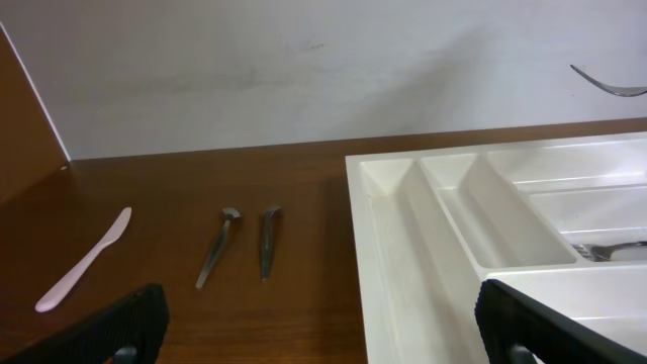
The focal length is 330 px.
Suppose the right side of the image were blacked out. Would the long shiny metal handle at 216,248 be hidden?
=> No.
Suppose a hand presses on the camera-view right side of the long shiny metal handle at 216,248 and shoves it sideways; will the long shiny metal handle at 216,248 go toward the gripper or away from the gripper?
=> Away from the gripper.
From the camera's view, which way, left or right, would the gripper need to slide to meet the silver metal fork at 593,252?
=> Right.
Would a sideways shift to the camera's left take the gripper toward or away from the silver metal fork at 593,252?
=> Away from.
